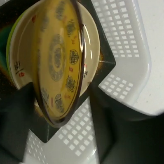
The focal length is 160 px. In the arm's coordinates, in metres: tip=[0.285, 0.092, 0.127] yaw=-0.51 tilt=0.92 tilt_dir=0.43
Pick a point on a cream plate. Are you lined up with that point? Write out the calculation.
Cream plate: pixel (93, 40)
Going straight down, the gripper lands at: (57, 83)
Gap right in the image ≈ 0.096 m
Gap up in the image ≈ 0.038 m
Image right, in the arm's axes = (cos(yaw), sin(yaw)) = (cos(-0.51), sin(-0.51)) = (0.873, -0.488)
Image up, in the arm's axes = (-sin(yaw), cos(yaw)) = (0.488, 0.873)
Move = gap right · image right + gap up · image up = 0.096 · (0.873, -0.488) + 0.038 · (0.488, 0.873) = (0.102, -0.014) m
Goal = tip + move = (0.285, 0.092) + (0.102, -0.014) = (0.387, 0.078) m
Distance to move = √(0.102² + (-0.014)²) = 0.103 m
Lined up (within 0.02 m)? 0.103 ≥ 0.02, so no
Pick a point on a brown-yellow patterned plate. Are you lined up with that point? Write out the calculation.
Brown-yellow patterned plate: pixel (58, 55)
Going straight down, the gripper lands at: (57, 83)
Gap right in the image ≈ 0.003 m
Gap up in the image ≈ 0.027 m
Image right, in the arm's axes = (cos(yaw), sin(yaw)) = (cos(-0.51), sin(-0.51)) = (0.873, -0.488)
Image up, in the arm's axes = (-sin(yaw), cos(yaw)) = (0.488, 0.873)
Move = gap right · image right + gap up · image up = 0.003 · (0.873, -0.488) + 0.027 · (0.488, 0.873) = (0.016, 0.022) m
Goal = tip + move = (0.285, 0.092) + (0.016, 0.022) = (0.301, 0.114) m
Distance to move = √(0.016² + 0.022²) = 0.027 m
Lined up (within 0.02 m)? 0.027 ≥ 0.02, so no
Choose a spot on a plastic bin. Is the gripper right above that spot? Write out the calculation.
Plastic bin: pixel (128, 40)
Going straight down, the gripper lands at: (57, 83)
Gap right in the image ≈ 0.173 m
Gap up in the image ≈ 0.036 m
Image right, in the arm's axes = (cos(yaw), sin(yaw)) = (cos(-0.51), sin(-0.51)) = (0.873, -0.488)
Image up, in the arm's axes = (-sin(yaw), cos(yaw)) = (0.488, 0.873)
Move = gap right · image right + gap up · image up = 0.173 · (0.873, -0.488) + 0.036 · (0.488, 0.873) = (0.169, -0.053) m
Goal = tip + move = (0.285, 0.092) + (0.169, -0.053) = (0.454, 0.039) m
Distance to move = √(0.169² + (-0.053)²) = 0.177 m
Lined up (within 0.02 m)? 0.177 ≥ 0.02, so no
